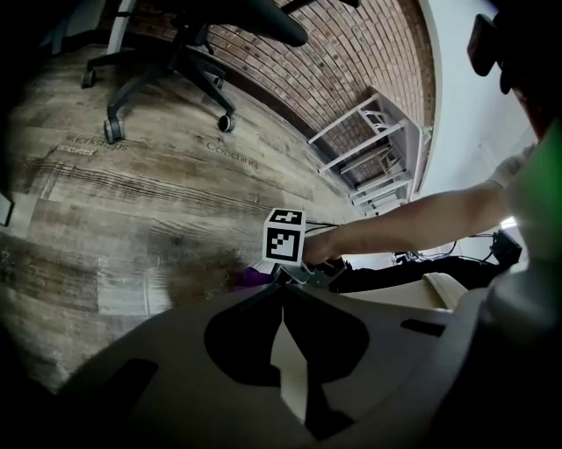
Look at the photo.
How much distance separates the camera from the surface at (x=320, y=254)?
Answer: 21.9 centimeters
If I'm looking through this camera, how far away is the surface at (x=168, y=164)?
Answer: 27.1 centimeters
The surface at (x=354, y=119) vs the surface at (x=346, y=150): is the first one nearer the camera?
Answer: yes
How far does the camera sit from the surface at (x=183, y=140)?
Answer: 31.6 centimeters
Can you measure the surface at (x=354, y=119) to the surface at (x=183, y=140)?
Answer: 135.8 centimeters
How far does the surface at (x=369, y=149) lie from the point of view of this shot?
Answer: 128.3 centimeters
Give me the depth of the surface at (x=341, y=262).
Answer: 23.3 centimeters
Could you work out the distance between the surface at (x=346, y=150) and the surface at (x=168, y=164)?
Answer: 162.5 centimeters
